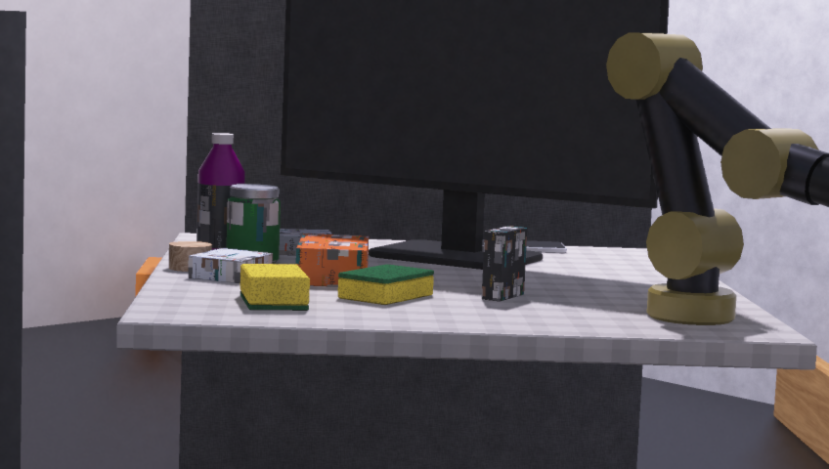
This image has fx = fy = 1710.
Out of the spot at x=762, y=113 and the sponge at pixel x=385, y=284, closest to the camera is the sponge at pixel x=385, y=284.
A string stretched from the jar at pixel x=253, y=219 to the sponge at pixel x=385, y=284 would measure 0.3 m.
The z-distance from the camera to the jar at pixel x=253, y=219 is 2.3 m.
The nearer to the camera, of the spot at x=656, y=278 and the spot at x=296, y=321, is the spot at x=296, y=321.
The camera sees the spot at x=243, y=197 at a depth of 2.3 m.
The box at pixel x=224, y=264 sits 2.2 m from the camera.
